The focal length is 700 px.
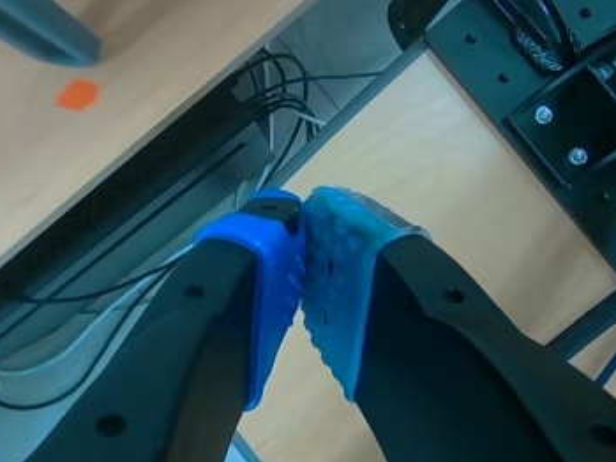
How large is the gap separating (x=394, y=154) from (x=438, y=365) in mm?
338

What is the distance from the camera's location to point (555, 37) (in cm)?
39.5

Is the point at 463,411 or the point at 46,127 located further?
the point at 46,127

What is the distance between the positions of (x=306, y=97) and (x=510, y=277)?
68.4 cm

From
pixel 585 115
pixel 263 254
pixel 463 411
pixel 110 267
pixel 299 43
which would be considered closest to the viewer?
pixel 463 411

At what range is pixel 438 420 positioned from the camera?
93 millimetres

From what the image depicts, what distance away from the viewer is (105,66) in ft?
1.415

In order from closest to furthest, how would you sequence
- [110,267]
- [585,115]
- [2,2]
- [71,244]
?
[2,2] → [585,115] → [71,244] → [110,267]

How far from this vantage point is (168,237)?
852 millimetres

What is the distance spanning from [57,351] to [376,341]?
1166 millimetres

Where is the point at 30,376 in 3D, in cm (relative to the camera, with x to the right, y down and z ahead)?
(-47.9, 25.3, 117.2)

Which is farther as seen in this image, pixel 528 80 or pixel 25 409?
pixel 25 409

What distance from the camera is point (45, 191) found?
0.435 metres

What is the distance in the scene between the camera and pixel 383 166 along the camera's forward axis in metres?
0.422

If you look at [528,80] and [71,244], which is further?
[71,244]

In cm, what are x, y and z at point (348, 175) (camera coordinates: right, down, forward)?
(2.4, -3.4, 42.2)

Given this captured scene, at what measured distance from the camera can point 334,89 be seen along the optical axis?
3.550 ft

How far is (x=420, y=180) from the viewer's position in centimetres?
42.3

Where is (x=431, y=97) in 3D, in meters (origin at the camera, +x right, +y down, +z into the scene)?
(0.073, -0.080, 0.421)

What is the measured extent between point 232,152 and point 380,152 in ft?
0.907

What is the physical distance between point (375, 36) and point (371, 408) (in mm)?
1100

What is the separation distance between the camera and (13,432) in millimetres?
1177
